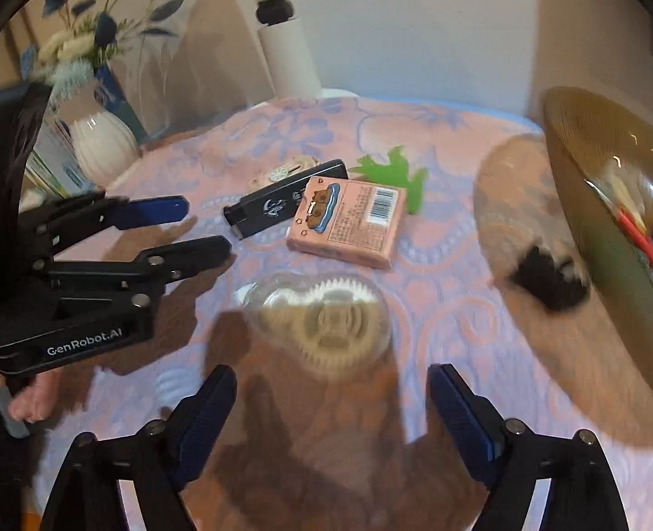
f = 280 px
- At what distance from the camera does the point at (x=359, y=57) appear?
A) 10 in
B) 17 in
C) 28 in
D) 47 in
- A)
- At what distance from the camera does the point at (x=465, y=117) appear?
A) 5 in
B) 8 in
- B)
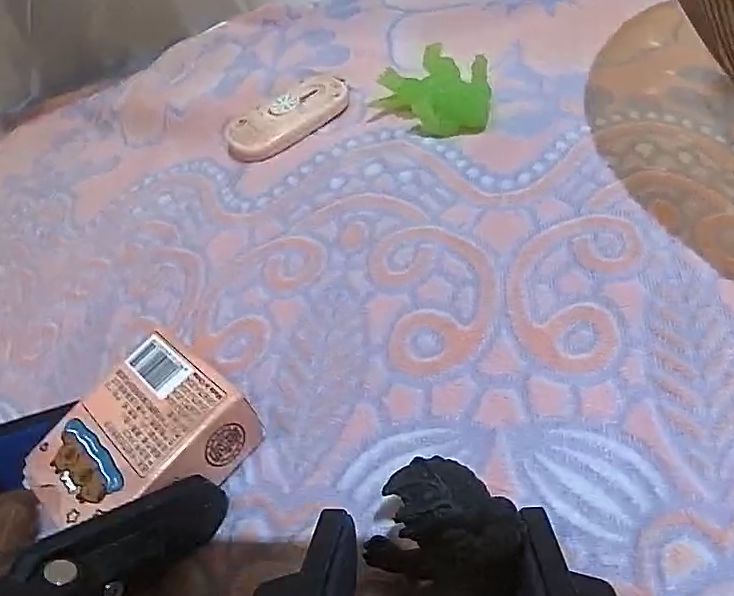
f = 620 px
- At what distance from the camera does the point at (x=344, y=156) appear?
A) 4 in
B) 9 in
C) 2 in
D) 20 in
- B)
- At what distance from the camera does the point at (x=728, y=128) appear?
A) 7 in
B) 11 in
C) 5 in
- A)
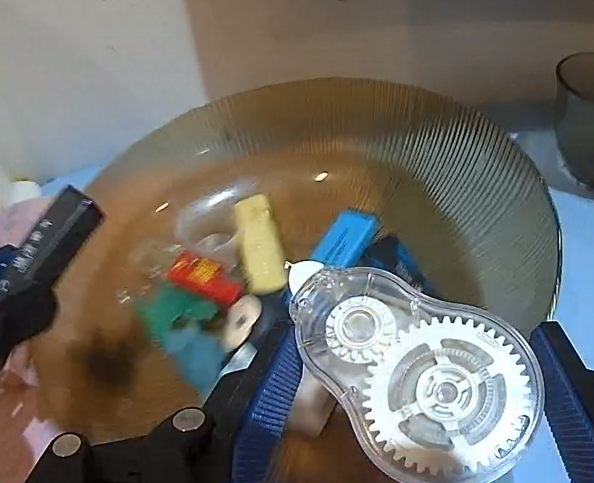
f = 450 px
- At what distance from the camera does the point at (x=339, y=288) appear?
A) 1 in
B) 5 in
C) 2 in
D) 11 in
- B)
- At what distance from the camera does the point at (x=112, y=423) appear?
A) 13 in
B) 9 in
- B)
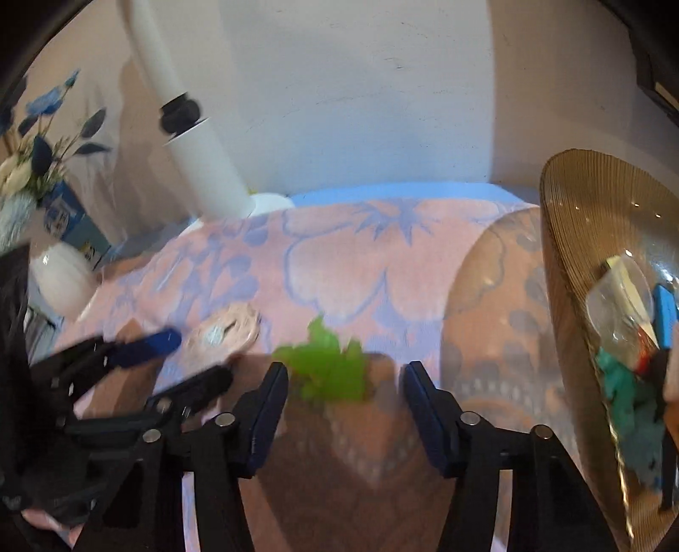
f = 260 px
- At what distance from the camera does the point at (x=326, y=263) appear?
A) 5 in
B) 3 in
C) 6 in
D) 9 in
- C)
- At what distance from the camera does the point at (x=281, y=224) appear?
A) 7 in
B) 3 in
C) 15 in
- A)
